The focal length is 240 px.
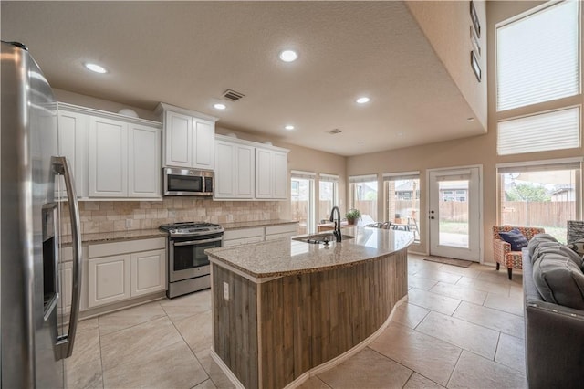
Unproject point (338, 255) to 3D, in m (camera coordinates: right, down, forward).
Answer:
(0.37, 0.47, 1.87)

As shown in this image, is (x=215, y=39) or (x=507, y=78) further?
(x=507, y=78)

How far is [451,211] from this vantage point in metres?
5.28

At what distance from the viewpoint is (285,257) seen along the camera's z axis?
5.91ft

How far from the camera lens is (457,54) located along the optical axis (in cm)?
285

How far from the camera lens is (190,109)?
353cm

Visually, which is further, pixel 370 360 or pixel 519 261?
pixel 519 261

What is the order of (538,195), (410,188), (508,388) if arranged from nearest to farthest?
(508,388) < (538,195) < (410,188)

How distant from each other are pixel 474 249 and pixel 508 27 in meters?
4.45

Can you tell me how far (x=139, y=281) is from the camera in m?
2.98

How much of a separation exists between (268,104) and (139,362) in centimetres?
314

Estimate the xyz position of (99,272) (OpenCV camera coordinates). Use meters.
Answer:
(-2.17, 0.88, 2.71)

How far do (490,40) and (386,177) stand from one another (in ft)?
11.2

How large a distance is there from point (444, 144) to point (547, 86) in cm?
177

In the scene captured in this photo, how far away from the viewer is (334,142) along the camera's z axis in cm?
557

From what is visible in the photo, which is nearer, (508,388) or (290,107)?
(508,388)

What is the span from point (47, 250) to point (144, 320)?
2153 millimetres

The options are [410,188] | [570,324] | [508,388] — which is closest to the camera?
[570,324]

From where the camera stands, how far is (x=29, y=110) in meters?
0.78

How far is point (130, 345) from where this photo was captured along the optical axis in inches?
87.8

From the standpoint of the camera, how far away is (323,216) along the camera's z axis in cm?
649

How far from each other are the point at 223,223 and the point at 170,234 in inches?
48.7

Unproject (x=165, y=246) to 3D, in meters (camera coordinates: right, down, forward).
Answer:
(-1.68, 0.68, 3.19)
